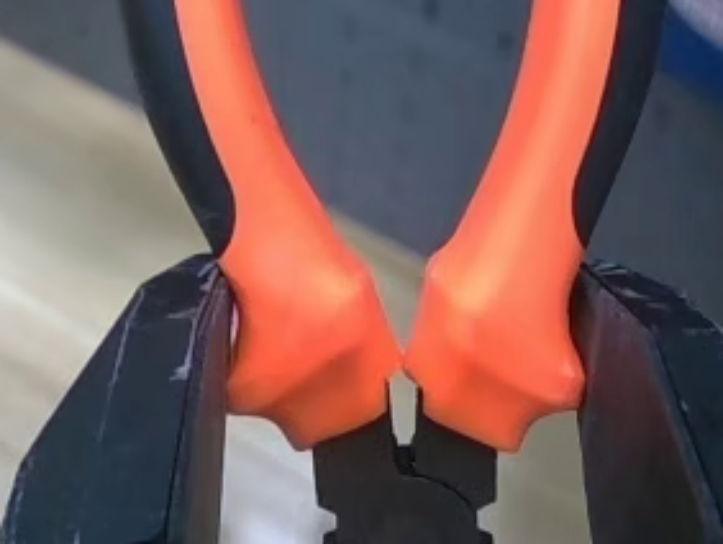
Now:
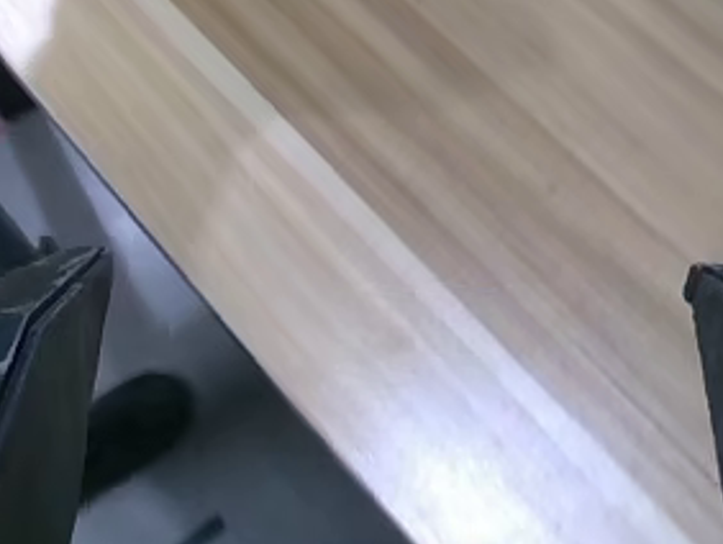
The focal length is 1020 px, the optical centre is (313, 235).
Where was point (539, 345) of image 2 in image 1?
out of view
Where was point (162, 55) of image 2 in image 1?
out of view
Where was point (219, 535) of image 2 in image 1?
out of view
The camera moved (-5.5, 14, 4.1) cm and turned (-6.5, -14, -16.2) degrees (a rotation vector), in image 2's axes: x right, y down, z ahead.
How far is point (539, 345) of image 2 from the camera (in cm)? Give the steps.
Match in image 1: out of view, so can't triangulate
Depth by eye ~ 27.8 cm
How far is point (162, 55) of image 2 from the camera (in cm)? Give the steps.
Match in image 1: out of view, so can't triangulate
Depth by eye ~ 32.5 cm
